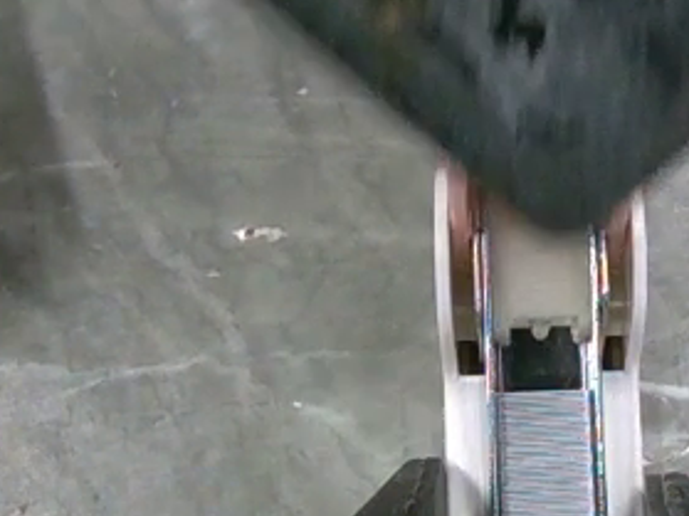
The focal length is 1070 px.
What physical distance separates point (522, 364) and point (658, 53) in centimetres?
8.7

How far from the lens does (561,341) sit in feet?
0.449

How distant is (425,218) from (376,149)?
0.013 meters

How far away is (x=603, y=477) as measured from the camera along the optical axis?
135mm

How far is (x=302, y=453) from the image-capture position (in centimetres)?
15.7

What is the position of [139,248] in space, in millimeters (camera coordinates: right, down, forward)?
(-29, -1, 169)

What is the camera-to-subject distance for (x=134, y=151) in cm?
17.3

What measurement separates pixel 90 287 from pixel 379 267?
0.042 metres

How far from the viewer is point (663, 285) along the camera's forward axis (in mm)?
157

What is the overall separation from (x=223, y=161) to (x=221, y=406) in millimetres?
37

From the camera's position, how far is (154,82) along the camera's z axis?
6.91 inches

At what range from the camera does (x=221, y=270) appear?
16.6 cm

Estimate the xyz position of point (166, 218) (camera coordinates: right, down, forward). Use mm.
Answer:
(-25, -5, 169)

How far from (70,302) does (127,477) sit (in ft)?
0.089

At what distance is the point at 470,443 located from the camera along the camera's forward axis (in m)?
0.141

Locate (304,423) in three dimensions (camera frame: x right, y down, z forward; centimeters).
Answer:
(-0.5, 2.4, 15.8)

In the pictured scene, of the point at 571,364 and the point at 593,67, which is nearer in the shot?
the point at 593,67

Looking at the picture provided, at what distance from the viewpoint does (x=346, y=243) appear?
165mm

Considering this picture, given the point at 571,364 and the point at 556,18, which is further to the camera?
the point at 571,364

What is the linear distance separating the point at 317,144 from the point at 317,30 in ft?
0.382
